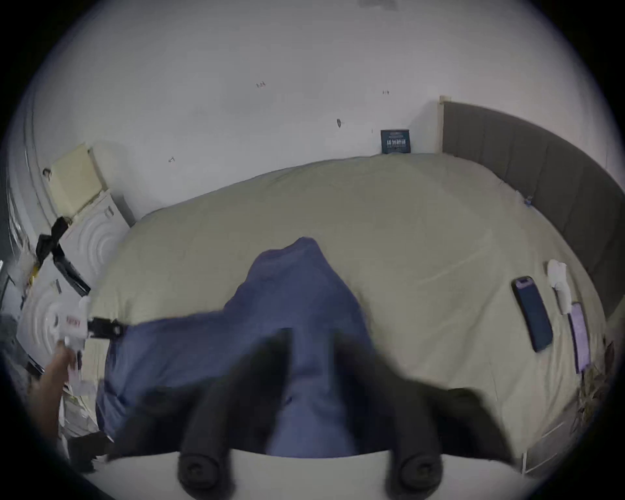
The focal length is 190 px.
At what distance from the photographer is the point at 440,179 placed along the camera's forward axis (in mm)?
518

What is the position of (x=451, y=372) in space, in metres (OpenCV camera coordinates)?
(0.183, 0.161, 0.163)

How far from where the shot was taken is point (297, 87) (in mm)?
654

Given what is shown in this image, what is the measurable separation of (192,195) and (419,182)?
119.6 centimetres

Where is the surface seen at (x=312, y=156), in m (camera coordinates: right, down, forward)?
(0.002, -0.495, 0.900)

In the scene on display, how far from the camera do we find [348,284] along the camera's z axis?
0.998ft

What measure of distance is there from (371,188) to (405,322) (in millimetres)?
429

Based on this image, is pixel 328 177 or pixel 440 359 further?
pixel 328 177

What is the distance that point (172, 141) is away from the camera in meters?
0.731

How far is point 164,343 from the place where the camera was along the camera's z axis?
9.55 inches

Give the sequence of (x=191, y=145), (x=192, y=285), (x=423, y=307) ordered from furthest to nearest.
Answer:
1. (x=191, y=145)
2. (x=192, y=285)
3. (x=423, y=307)

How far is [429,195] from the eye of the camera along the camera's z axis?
45.5 cm

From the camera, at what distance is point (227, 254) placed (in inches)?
16.68

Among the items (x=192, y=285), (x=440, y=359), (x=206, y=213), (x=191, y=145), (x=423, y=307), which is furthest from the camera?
(x=191, y=145)

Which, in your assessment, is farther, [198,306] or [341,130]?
[341,130]

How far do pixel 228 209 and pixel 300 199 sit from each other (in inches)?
11.12

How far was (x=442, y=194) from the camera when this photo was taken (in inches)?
17.56

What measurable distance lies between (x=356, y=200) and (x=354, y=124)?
59.2cm

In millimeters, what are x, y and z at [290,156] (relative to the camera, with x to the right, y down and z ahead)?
(-114, -496, 890)

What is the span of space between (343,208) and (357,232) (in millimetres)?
110

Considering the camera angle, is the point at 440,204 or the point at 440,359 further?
the point at 440,204

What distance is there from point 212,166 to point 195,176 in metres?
0.137

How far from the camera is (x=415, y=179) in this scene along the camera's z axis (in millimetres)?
546
